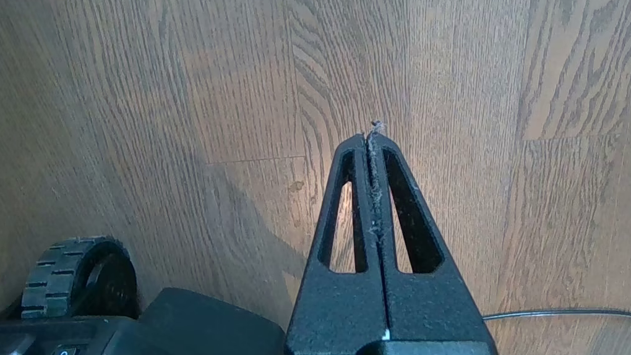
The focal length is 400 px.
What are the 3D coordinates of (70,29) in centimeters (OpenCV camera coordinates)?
(-26.2, -15.9, 43.2)

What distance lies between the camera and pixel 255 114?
46.3cm

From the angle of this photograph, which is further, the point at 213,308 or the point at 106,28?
the point at 213,308

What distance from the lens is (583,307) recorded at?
1.828 feet

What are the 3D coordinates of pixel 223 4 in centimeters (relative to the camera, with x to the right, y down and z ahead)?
(-9.6, -18.0, 41.3)

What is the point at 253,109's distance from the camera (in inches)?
18.13

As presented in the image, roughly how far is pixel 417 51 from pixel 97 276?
1.447 ft

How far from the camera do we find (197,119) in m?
0.47

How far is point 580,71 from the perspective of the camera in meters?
0.42

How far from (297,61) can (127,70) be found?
0.627 feet

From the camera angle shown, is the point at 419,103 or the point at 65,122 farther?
the point at 65,122

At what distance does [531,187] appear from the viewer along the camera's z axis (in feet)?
1.57

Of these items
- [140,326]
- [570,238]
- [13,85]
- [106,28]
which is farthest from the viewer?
[570,238]

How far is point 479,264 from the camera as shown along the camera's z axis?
1.740ft

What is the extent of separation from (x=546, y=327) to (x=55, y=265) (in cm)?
64.8

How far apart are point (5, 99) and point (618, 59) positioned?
68.9 centimetres

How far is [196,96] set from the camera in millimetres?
458
